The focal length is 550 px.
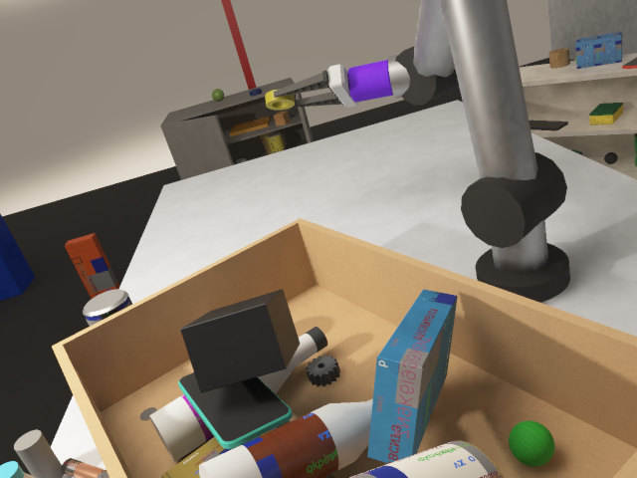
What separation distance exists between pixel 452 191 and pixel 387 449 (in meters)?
0.75

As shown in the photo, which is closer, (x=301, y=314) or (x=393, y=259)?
(x=393, y=259)

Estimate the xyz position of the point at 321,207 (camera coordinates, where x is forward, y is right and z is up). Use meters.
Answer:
(1.229, 0.008, 0.071)

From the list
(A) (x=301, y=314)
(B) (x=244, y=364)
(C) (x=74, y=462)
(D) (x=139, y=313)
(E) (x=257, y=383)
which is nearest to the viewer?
(B) (x=244, y=364)

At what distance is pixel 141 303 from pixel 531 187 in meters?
0.54

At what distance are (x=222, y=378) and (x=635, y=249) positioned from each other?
0.61 m

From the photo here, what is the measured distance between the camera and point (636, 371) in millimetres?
457

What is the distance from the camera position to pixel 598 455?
1.636 ft

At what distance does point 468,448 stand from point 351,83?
708 mm

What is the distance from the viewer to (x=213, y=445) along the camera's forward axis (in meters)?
0.61

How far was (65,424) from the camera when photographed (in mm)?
752

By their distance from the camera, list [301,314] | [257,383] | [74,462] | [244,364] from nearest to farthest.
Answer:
1. [244,364]
2. [257,383]
3. [74,462]
4. [301,314]

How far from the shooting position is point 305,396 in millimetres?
672

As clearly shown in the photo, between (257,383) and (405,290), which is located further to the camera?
(405,290)

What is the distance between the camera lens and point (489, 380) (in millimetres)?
617

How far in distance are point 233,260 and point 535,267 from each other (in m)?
0.43

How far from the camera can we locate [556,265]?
2.391ft

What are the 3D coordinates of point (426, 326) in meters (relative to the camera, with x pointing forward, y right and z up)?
(0.504, 0.100, -0.080)

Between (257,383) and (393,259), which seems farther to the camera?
(393,259)

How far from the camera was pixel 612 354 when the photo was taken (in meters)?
0.47

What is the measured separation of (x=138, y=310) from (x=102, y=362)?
0.276ft

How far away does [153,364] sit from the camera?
30.75 inches

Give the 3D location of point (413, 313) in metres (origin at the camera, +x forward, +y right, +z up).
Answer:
(0.531, 0.092, -0.072)
